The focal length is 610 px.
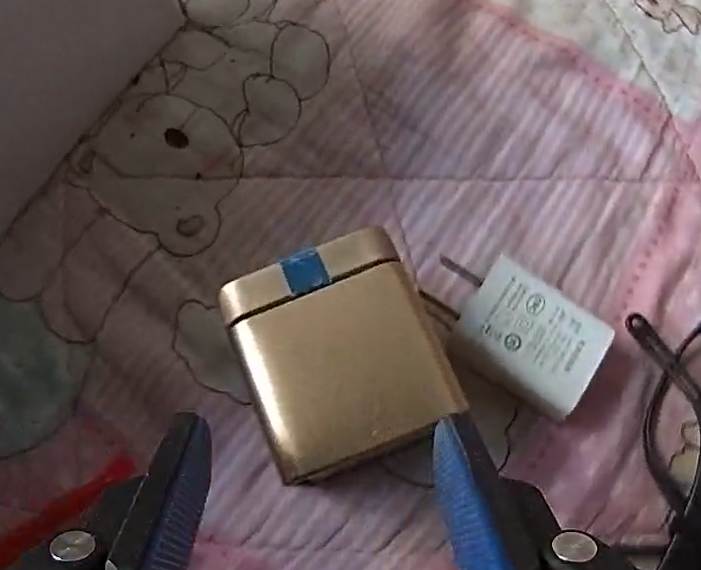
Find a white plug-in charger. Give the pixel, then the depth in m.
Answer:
(533, 334), 0.170 m

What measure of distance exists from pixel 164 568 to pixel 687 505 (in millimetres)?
142

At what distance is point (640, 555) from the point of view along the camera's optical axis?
161mm

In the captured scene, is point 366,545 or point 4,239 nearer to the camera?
point 366,545

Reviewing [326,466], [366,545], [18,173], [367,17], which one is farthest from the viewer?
[367,17]

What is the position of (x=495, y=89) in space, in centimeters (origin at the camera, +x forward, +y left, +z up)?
(21.8, -5.5, 7.3)

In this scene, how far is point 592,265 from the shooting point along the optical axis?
19.5cm

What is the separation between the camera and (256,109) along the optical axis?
0.219 metres

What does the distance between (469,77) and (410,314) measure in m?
0.117

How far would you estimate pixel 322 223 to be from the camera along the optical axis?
203 millimetres

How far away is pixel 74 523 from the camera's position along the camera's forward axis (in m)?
0.172

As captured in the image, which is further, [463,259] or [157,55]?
[157,55]

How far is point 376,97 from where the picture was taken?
0.218 meters

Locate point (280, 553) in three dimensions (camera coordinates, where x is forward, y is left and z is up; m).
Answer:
(0.170, 0.020, -0.080)

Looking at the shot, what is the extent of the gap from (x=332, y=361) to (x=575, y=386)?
73mm

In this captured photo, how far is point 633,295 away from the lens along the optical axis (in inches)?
7.51

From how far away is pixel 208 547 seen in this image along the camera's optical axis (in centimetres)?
17.1

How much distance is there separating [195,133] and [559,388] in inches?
6.05
